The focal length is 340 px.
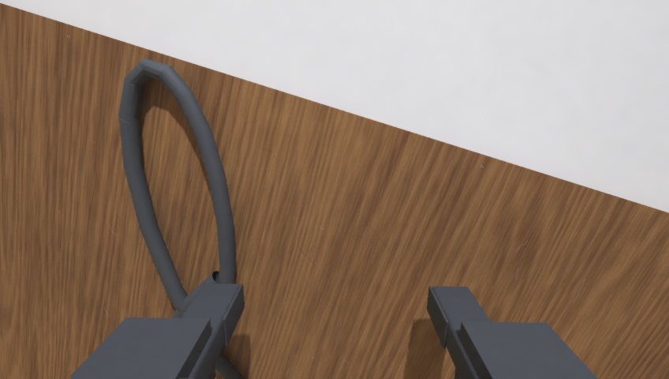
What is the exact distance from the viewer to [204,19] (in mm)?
116

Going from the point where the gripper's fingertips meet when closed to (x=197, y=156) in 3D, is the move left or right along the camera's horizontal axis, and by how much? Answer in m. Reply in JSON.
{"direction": "left", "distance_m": 0.053}

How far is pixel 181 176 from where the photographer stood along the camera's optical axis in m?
0.132

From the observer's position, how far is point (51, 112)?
5.13 inches

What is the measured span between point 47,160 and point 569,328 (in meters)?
0.219

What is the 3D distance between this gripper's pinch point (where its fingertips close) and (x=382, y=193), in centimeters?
4.1

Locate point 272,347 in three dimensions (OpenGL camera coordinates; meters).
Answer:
(-0.028, -0.071, -0.150)

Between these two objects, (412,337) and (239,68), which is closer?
(239,68)

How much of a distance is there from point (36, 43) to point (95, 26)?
0.080 ft

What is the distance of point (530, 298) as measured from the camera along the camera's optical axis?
0.131 meters

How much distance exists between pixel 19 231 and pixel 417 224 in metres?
0.171

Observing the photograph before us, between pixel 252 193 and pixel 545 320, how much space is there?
12.5 cm

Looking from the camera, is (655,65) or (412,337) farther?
(412,337)

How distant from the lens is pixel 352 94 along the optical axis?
4.65 inches

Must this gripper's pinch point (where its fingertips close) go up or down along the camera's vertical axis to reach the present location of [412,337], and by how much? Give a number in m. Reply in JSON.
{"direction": "down", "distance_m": 0.023}

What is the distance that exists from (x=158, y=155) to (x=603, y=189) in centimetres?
16.4

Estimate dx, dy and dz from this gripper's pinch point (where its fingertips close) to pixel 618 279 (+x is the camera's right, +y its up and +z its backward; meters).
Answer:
(0.105, 0.006, -0.002)

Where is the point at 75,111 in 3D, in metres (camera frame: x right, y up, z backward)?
(-0.100, 0.030, -0.129)

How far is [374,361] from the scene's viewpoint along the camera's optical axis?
14.6 centimetres

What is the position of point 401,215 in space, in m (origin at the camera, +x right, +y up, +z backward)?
(0.025, -0.010, -0.127)

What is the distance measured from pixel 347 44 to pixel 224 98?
4.8cm

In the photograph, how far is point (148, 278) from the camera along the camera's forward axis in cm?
14.7

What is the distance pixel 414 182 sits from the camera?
12.3 cm

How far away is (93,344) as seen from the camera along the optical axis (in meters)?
0.160
